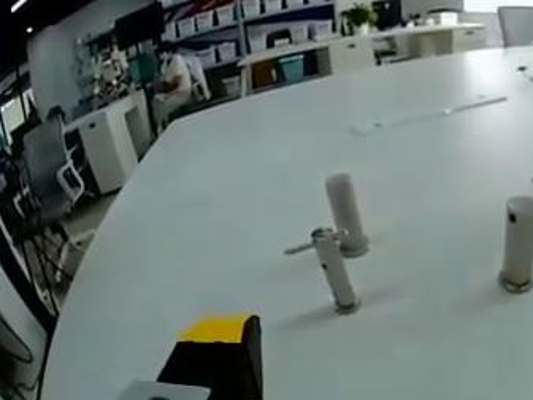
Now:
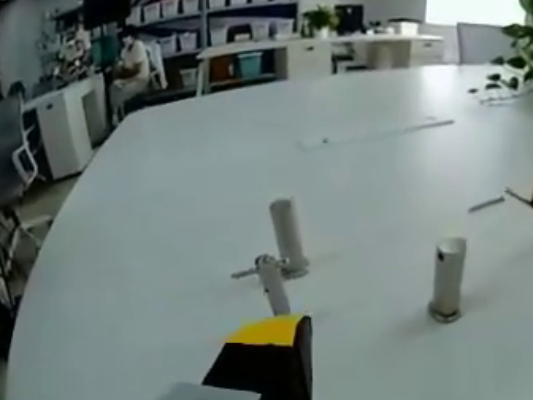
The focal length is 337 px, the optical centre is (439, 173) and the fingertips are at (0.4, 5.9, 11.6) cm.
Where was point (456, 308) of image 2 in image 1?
[528, 277]
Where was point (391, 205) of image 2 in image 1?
[451, 179]
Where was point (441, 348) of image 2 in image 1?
[513, 318]
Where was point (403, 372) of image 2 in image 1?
[475, 346]
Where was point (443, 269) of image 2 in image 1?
[515, 232]
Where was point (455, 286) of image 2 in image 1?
[528, 251]
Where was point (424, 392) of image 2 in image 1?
[497, 368]
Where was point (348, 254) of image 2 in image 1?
[410, 232]
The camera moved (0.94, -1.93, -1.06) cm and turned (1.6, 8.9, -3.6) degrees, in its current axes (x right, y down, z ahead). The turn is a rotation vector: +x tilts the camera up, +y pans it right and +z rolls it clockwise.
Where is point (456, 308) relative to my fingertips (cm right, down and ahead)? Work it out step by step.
Same point in image 1: (528, 277)
Lens distortion: too large to triangulate
Depth ≈ 23.0 cm
Right of the camera ≈ 1.2 cm
Down from the camera ≈ 9.8 cm
From the fingertips = (right, down, depth) - fingertips = (1.2, 9.8, 23.0) - (0.4, 5.9, 11.6) = (0.8, 3.9, 11.4) cm
Between the fingers? no
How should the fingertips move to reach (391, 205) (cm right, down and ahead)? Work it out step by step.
Same point in image 1: (451, 179)
Lens distortion: small
With the camera's turn undone = (451, 179) rotated by (-1.6, -8.9, 3.6) degrees = (398, 188)
Parallax in y = 188 - 205 = -17 px
Pixels from centre = 188 - 173 = 15 px
Depth = (focal length · move down - pixels from centre · move ahead) / parallax = (337 · (-1.93) - 15 · (-1.06)) / (-17) = (-650.41 - (-15.9)) / (-17) = -634.51 / (-17) = 37.3 cm
Right of the camera = (x - centre x) · depth / focal length = (391 - 439) · 37.3 / 337 = -5.3 cm
Down from the camera = (y - centre y) · depth / focal length = (205 - 173) · 37.3 / 337 = 3.5 cm
From the fingertips = (right, down, depth) - fingertips = (-5.3, 3.5, 37.3) - (0.4, 5.9, 11.6) = (-5.7, -2.4, 25.7) cm
Between the fingers? no
